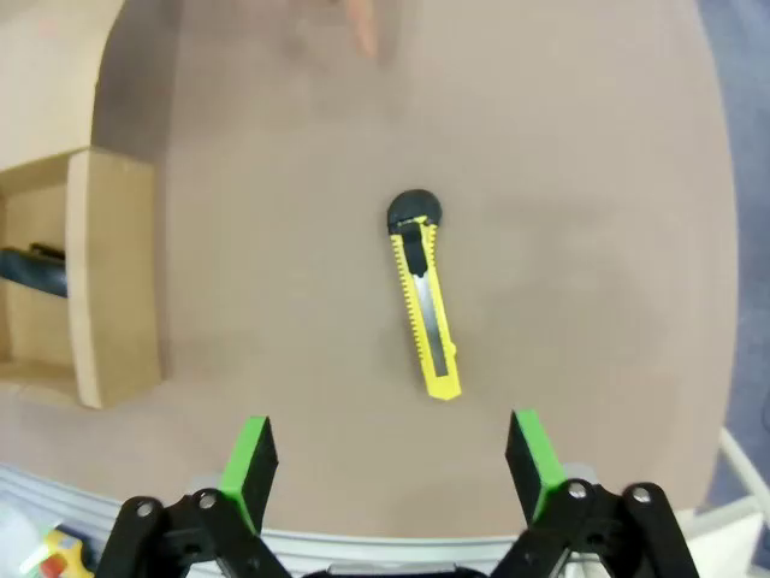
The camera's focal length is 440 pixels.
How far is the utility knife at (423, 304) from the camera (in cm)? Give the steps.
Physical size: about 14.5 cm
Edges: (411, 191), (434, 398)
Size in the image = sqrt((434 - 411)^2 + (398 - 191)^2) = 208 px
Depth = focal length * physical size / size in the image = 440 * 14.5 / 208 = 30.7 cm
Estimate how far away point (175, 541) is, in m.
0.092
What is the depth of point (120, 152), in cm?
31.9
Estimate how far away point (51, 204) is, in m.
0.330
